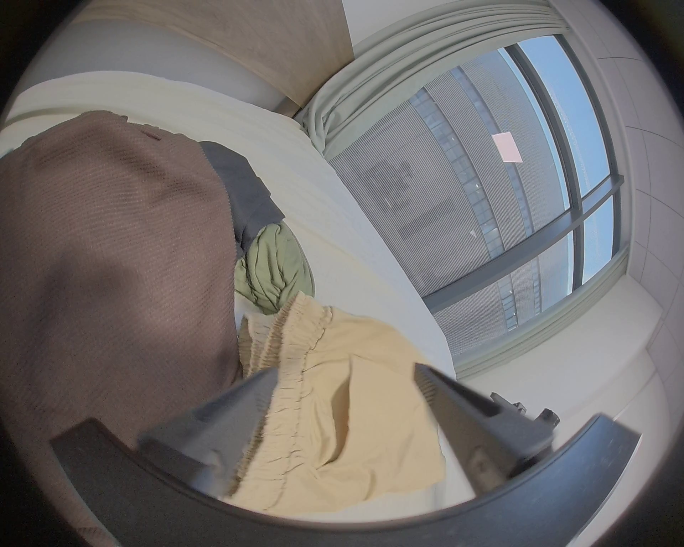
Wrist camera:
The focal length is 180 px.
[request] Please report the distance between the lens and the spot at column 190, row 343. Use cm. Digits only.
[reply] 9.0
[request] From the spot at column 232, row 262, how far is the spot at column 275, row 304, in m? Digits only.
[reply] 0.066
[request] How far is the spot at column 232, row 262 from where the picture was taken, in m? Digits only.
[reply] 0.145
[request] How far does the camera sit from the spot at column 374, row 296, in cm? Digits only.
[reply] 47.8
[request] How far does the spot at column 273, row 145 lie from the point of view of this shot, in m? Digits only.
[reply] 0.413
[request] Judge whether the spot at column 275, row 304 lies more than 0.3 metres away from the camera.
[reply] no
